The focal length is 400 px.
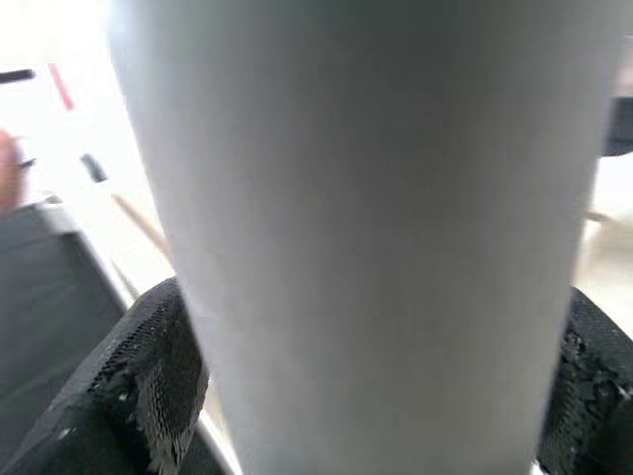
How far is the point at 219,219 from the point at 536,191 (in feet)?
0.122

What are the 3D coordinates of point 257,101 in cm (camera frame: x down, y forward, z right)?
(-1.3, 4.1, -0.6)

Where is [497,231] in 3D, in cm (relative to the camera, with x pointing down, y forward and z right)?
(0.0, 4.5, 2.0)

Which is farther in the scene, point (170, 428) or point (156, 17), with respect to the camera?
point (170, 428)

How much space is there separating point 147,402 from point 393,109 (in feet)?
0.184

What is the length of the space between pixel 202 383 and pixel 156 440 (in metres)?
0.014

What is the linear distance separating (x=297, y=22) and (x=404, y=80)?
0.011 m

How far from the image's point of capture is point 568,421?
64mm

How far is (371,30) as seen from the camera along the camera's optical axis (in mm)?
37

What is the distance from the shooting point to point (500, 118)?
4.0 cm

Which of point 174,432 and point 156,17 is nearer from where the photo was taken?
point 156,17

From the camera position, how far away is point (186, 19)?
4.0cm

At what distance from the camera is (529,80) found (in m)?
0.039

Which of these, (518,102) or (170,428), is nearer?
(518,102)

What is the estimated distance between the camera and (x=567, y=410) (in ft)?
0.210

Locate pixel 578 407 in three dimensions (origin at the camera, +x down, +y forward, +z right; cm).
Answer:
(2.7, 6.2, 4.1)

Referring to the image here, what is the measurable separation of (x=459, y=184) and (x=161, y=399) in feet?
0.185

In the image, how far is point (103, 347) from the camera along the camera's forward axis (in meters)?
0.065

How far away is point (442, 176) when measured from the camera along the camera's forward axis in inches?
1.64

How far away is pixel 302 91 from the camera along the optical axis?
0.129 ft
